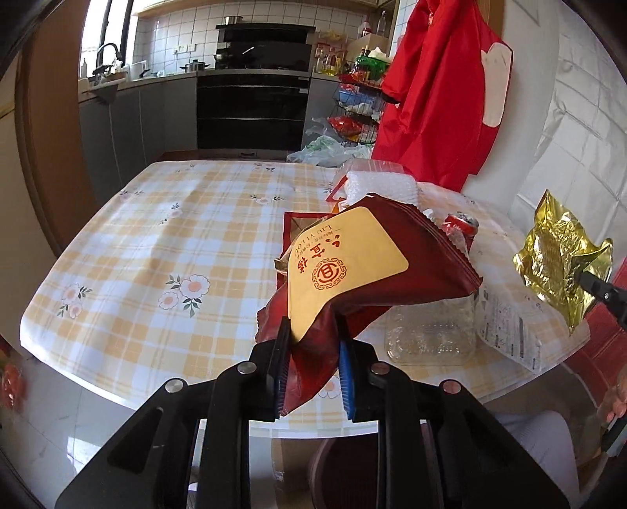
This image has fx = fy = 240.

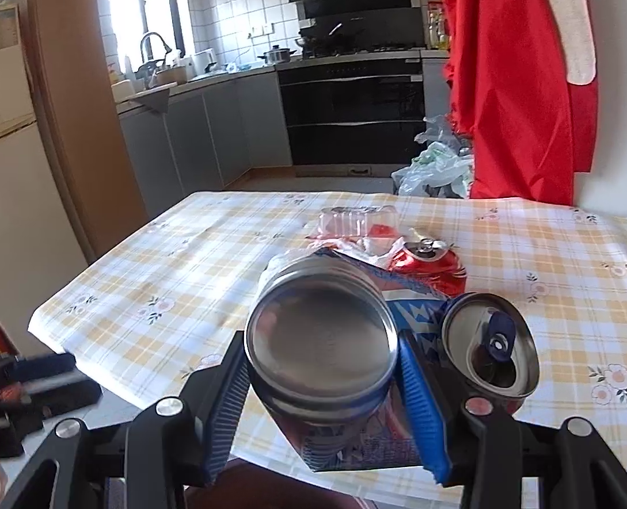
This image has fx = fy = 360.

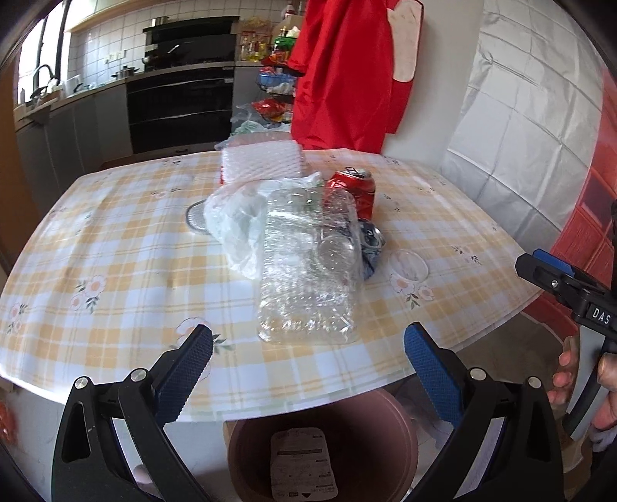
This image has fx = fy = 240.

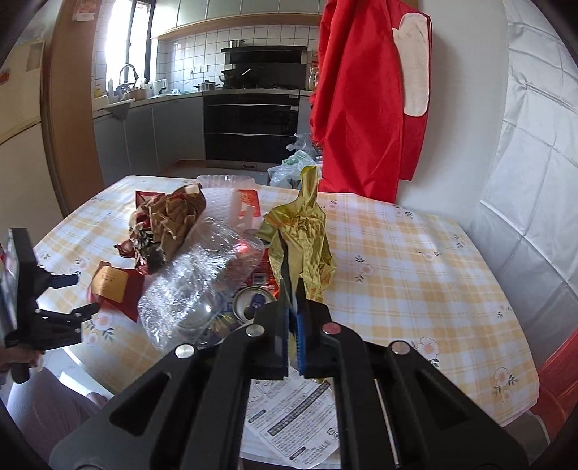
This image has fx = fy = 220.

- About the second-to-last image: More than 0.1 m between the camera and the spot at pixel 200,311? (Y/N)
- Y
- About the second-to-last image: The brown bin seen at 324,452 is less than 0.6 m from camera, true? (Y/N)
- Y
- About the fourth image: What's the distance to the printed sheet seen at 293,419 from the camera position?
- 0.155 m
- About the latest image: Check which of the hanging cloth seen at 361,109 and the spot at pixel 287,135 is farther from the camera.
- the spot at pixel 287,135
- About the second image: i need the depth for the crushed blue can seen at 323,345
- 0.110 m
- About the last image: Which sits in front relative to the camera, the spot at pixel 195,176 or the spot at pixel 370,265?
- the spot at pixel 370,265
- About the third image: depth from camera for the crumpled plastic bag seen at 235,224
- 0.272 m
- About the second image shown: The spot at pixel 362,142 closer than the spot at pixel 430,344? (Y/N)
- N
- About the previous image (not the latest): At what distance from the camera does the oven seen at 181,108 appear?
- 1.412 m
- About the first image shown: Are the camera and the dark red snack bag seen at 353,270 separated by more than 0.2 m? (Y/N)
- N
